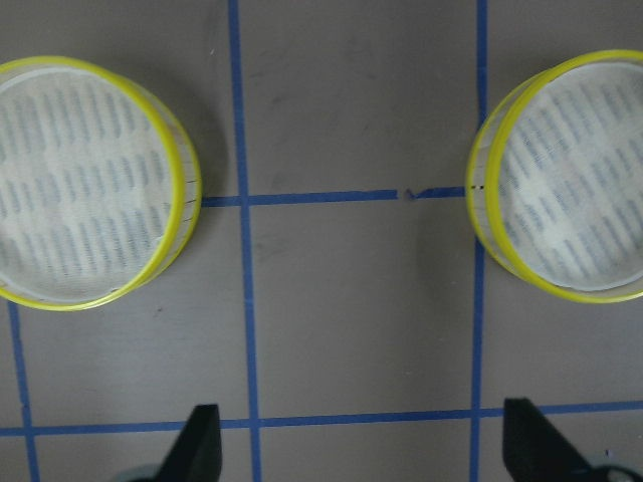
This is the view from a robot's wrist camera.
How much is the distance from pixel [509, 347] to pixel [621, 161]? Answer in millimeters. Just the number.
215
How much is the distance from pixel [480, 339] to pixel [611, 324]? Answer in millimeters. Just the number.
139
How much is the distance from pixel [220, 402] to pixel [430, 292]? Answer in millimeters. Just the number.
252
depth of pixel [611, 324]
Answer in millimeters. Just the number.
489
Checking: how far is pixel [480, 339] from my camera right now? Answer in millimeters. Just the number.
490
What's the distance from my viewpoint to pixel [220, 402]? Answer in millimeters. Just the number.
496
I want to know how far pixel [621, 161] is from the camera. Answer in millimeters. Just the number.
439
